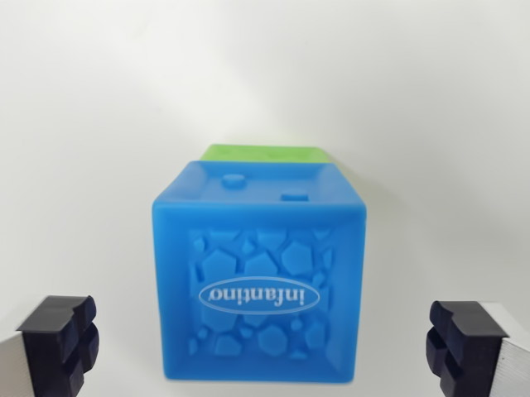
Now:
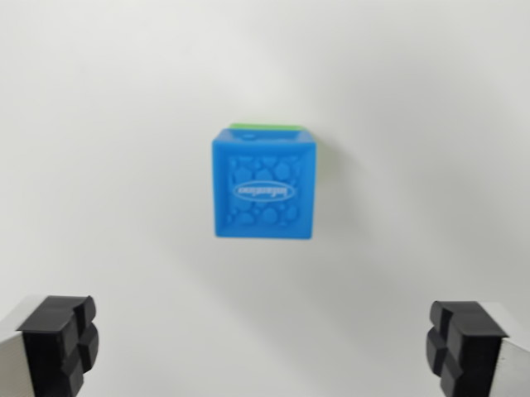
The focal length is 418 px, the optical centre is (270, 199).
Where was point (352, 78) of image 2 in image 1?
[398, 76]
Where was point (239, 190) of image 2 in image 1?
[211, 294]
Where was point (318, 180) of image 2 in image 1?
hidden
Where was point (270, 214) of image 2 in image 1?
[273, 338]
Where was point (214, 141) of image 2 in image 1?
[157, 205]
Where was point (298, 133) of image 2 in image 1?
[323, 171]
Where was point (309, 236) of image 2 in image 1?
[349, 379]
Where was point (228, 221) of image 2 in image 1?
[192, 351]
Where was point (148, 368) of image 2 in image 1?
out of view
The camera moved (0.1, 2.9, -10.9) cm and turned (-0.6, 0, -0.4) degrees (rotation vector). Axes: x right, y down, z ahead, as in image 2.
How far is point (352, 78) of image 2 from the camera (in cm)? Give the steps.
In image 1: (398, 76)
Lens distortion: small
With the camera's turn undone = (398, 76) rotated by (0.6, 0, 0.4) degrees = (399, 72)
Parallax in x = 399 - 352 = 47 px
Pixels from centre = 399 - 270 = 129 px
Depth = (focal length × move right - pixels from centre × move ahead) / parallax = (418 × 0.1 - 129 × (-10.9)) / 47 = (41.8 - (-1406.1)) / 47 = 1447.9 / 47 = 30.8 cm
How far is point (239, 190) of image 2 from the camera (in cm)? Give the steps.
In image 1: (211, 294)
Lens distortion: small
With the camera's turn undone = (211, 294) rotated by (0.6, 0, 0.4) degrees = (210, 289)
Parallax in y = 289 - 190 = 99 px
Pixels from centre = 289 - 199 = 90 px
Depth = (focal length × move down - pixels from centre × move ahead) / parallax = (418 × 2.9 - 90 × (-10.9)) / 99 = (1212.2 - (-981)) / 99 = 2193.2 / 99 = 22.2 cm
